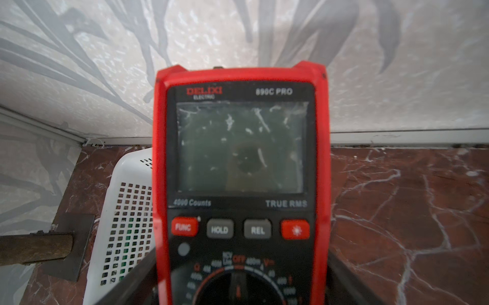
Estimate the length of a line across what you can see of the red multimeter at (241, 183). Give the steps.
True size ≈ 7.6 cm
Edges: (152, 183), (330, 183)
Size in the image = 330 - 152 = 178 px
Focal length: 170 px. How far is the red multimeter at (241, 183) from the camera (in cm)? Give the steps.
Distance = focal length · true size / size in the image = 170 · 7.6 / 178 = 7.3 cm
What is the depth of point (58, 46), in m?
0.24
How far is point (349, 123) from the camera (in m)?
0.31
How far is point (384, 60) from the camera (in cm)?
19.9
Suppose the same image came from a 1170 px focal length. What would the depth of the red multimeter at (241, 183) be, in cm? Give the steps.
Distance = focal length · true size / size in the image = 1170 · 7.6 / 178 = 50.0 cm
